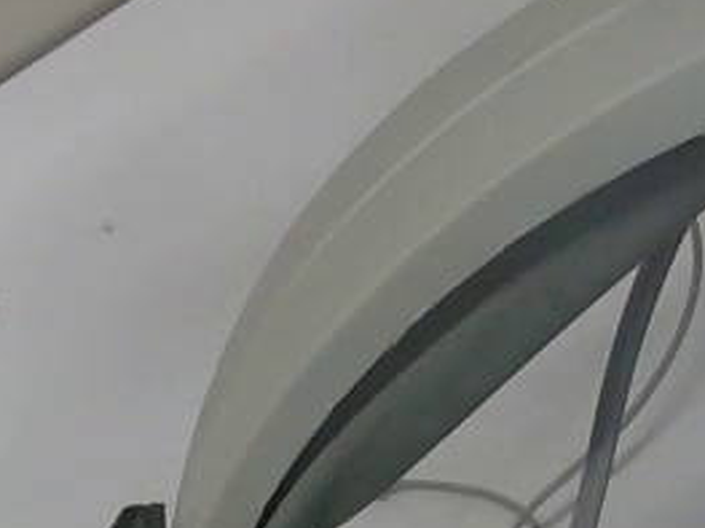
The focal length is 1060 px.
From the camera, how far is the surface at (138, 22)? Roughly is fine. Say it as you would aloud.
Seven hundred twelve millimetres

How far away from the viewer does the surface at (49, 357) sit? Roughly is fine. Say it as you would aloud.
Five hundred eighty-four millimetres

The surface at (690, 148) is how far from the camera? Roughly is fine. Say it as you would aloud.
Ninety-nine millimetres

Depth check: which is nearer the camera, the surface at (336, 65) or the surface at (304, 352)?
The surface at (304, 352)

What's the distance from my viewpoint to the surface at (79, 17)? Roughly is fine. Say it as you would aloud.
Seven hundred seven millimetres

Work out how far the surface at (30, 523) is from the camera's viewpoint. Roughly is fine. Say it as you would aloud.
Five hundred thirty-two millimetres

